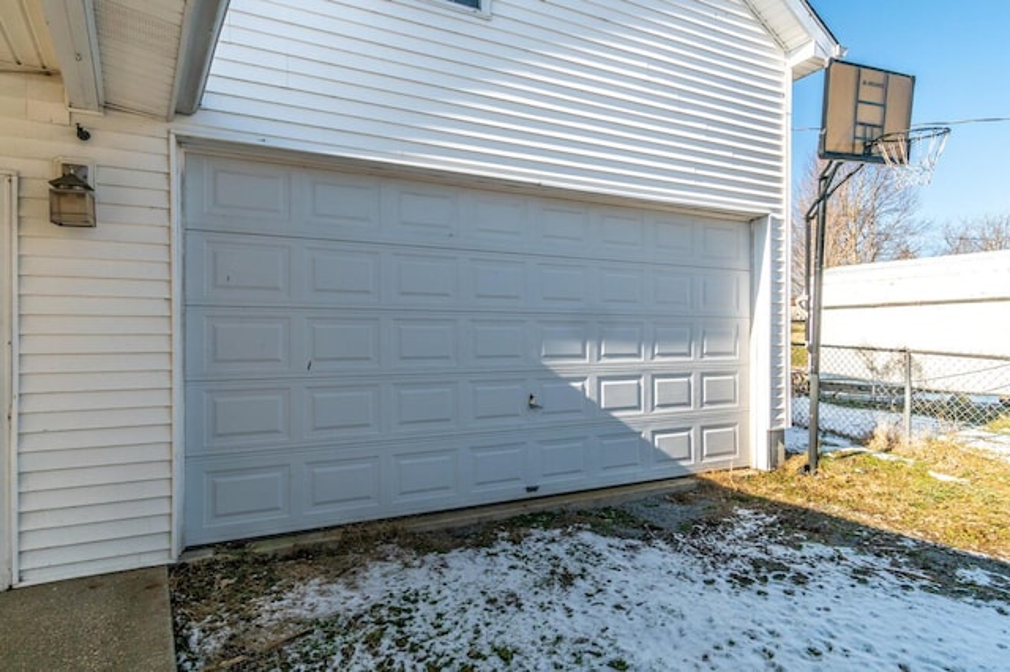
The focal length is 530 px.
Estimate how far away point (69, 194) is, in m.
2.754
